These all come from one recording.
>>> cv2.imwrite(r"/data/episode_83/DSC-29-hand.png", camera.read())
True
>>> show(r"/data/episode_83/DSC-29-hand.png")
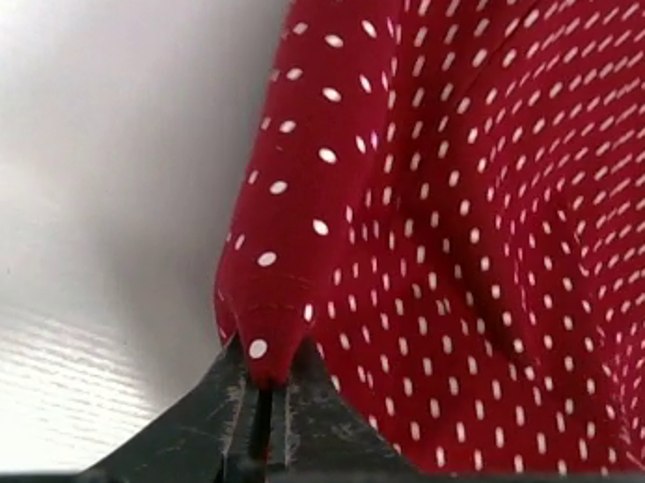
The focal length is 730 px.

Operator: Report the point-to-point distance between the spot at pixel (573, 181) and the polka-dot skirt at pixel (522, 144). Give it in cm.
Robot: Approx. 4.6 centimetres
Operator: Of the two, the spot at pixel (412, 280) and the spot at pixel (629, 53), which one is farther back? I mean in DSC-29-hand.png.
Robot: The spot at pixel (629, 53)
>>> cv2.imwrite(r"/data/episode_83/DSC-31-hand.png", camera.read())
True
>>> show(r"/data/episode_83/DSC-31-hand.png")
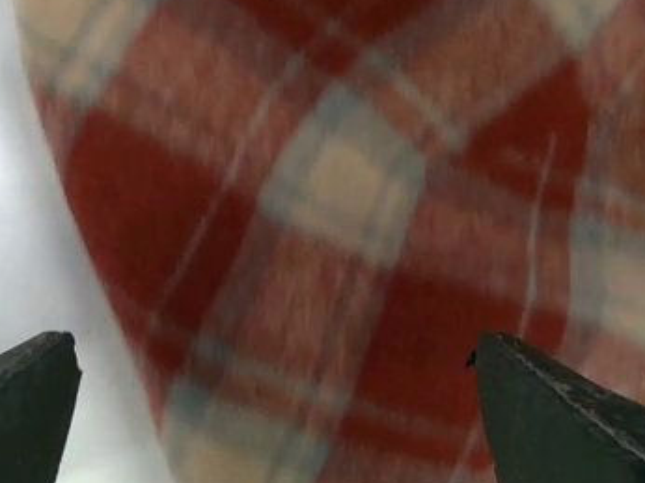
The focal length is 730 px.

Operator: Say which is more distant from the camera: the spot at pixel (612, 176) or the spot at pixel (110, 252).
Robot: The spot at pixel (612, 176)
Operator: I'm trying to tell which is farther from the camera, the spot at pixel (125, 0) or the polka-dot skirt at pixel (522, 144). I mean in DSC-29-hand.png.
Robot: The polka-dot skirt at pixel (522, 144)
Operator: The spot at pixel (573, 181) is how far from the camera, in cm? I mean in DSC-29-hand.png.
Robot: Approx. 35.6 centimetres
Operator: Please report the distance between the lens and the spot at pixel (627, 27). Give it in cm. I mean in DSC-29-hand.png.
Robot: Approx. 35.7 centimetres
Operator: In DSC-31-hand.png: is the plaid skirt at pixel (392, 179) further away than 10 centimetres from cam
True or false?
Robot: True
